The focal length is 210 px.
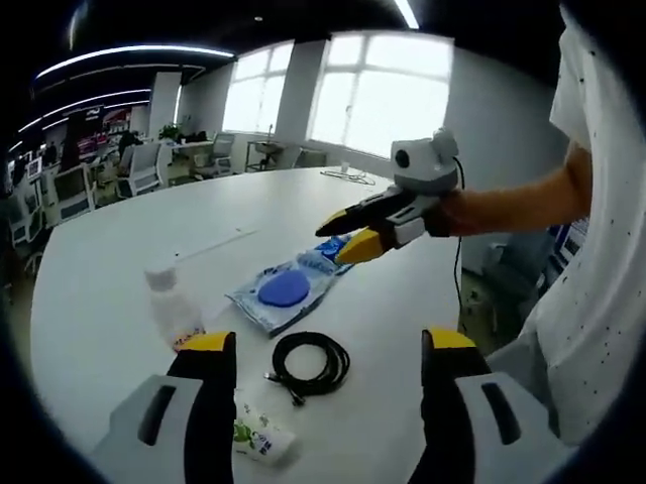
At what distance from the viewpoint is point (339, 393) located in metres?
0.232

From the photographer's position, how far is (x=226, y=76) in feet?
10.512

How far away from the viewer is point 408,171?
8.95 inches

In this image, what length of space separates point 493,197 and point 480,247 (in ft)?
7.353

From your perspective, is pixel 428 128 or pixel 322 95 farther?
pixel 322 95

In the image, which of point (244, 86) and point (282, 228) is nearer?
point (282, 228)

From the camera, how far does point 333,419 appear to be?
0.195 meters

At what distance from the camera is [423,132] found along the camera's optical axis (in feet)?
6.446

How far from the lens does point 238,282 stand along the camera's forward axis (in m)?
0.388

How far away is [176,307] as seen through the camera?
0.496ft

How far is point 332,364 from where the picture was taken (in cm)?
26.2

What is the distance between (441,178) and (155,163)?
2715mm

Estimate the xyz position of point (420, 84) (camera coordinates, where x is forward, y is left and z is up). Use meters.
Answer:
(1.759, -1.038, 1.759)

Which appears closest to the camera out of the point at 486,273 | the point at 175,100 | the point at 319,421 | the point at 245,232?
the point at 319,421

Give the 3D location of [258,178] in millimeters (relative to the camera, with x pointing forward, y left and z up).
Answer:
(1088, 382, 332)

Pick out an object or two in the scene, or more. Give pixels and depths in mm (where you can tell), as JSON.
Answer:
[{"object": "white table", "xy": [121, 263]}, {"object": "blue disc", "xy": [282, 293], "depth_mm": 374}, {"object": "plastic water bottle", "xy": [171, 309]}, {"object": "small blue wrapper", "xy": [329, 249], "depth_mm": 509}, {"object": "small white-and-green packet", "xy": [257, 436]}, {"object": "coiled black cable", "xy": [312, 363]}]

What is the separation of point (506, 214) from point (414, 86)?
2.472 m

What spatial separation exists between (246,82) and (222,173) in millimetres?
2159
